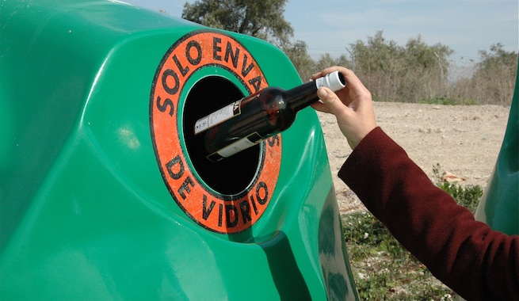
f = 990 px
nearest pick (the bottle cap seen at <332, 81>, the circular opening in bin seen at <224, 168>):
the bottle cap
